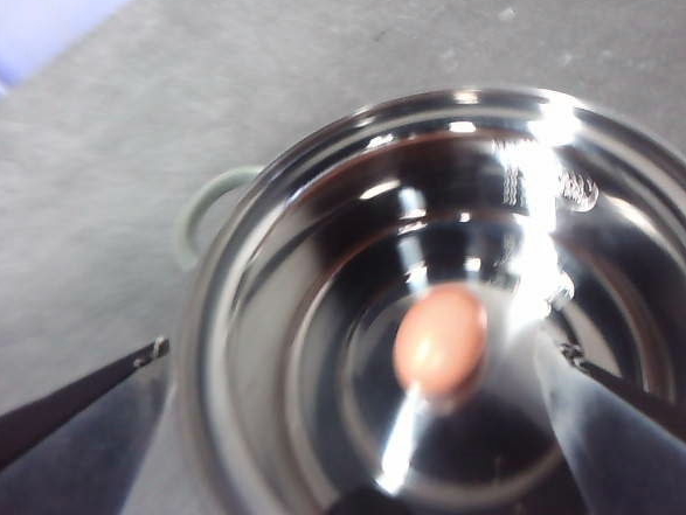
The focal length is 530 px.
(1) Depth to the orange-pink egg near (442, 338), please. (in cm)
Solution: 25.5 cm
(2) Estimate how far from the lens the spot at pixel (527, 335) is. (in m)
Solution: 0.302 m
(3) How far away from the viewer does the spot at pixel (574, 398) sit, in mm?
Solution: 113 mm
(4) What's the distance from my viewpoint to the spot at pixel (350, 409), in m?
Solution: 0.292 m
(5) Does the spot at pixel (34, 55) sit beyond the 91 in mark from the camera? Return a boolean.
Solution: False
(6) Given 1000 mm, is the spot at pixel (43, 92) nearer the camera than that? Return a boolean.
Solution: True
